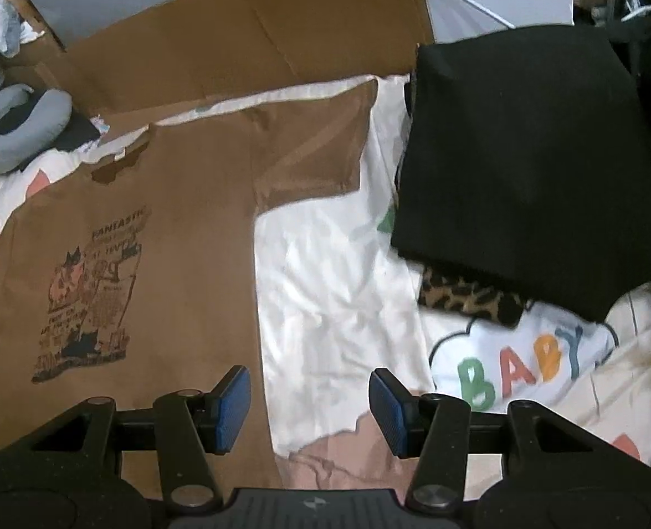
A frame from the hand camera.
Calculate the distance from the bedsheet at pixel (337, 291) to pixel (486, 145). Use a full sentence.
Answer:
The 3D distance between the bedsheet at pixel (337, 291) and pixel (486, 145) comes to 197 millimetres.
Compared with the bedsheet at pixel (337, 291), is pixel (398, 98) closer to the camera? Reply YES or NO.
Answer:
NO
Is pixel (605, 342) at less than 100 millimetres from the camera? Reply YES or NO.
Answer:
NO
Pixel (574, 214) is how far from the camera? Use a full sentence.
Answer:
The distance from the camera to pixel (574, 214) is 305 millimetres.
